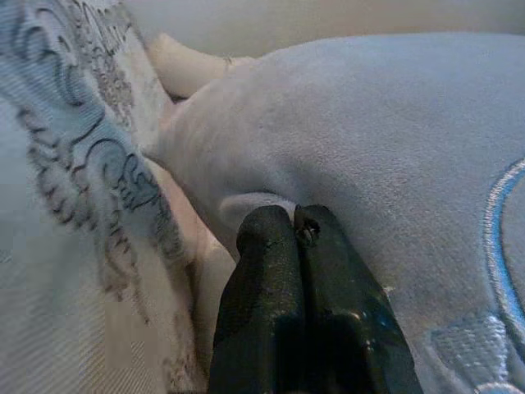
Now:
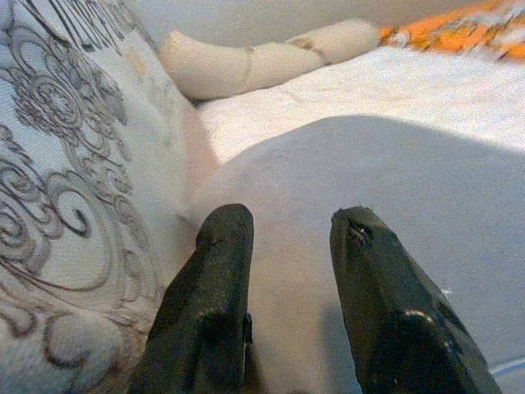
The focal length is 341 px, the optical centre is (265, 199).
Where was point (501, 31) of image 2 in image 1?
hidden
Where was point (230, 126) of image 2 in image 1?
hidden
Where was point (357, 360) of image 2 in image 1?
on the gripper
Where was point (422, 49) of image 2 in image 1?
hidden
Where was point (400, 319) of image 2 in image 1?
on the gripper
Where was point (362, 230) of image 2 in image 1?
on the gripper
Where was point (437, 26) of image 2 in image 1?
hidden
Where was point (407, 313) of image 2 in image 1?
on the gripper
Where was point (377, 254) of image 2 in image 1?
on the gripper
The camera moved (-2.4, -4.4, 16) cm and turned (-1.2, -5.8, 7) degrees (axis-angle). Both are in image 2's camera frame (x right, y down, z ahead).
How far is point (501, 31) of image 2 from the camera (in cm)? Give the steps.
In image 1: hidden, so can't triangulate
Estimated depth ~ 97.1 cm
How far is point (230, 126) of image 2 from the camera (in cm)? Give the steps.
In image 1: hidden, so can't triangulate
Estimated depth ~ 82.3 cm
